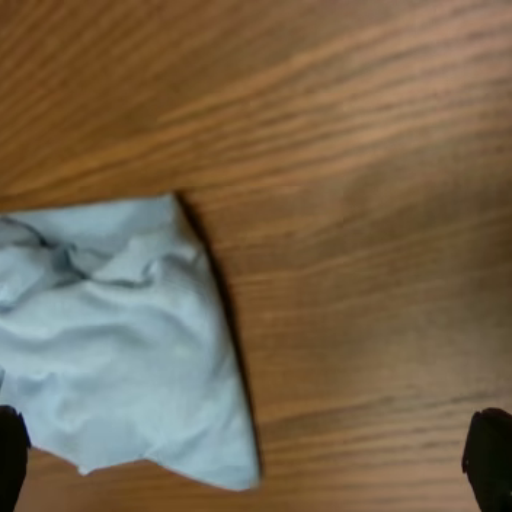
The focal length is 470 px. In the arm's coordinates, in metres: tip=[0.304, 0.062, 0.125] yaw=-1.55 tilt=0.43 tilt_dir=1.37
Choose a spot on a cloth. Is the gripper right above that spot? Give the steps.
Cloth: at (41, 312)
Spot straight below the gripper: (371, 247)
Offset right in the picture ≈ -0.175 m
Offset up in the picture ≈ -0.053 m
Picture right, in the arm's axes = (cos(yaw), sin(yaw)) = (cos(-1.55), sin(-1.55)) = (0.021, -1.000)
Picture up, in the arm's axes = (-sin(yaw), cos(yaw)) = (1.000, 0.021)
Move = offset right * picture right + offset up * picture up = -0.175 * (0.021, -1.000) + (-0.053) * (1.000, 0.021) = (-0.057, 0.174) m
New position = tip + move = (0.304, 0.062) + (-0.057, 0.174) = (0.247, 0.236) m
Distance to move = sqrt((-0.057)^2 + 0.174^2) = 0.183 m
Lined up (within 0.02 m)? 0.183 >= 0.02, so no
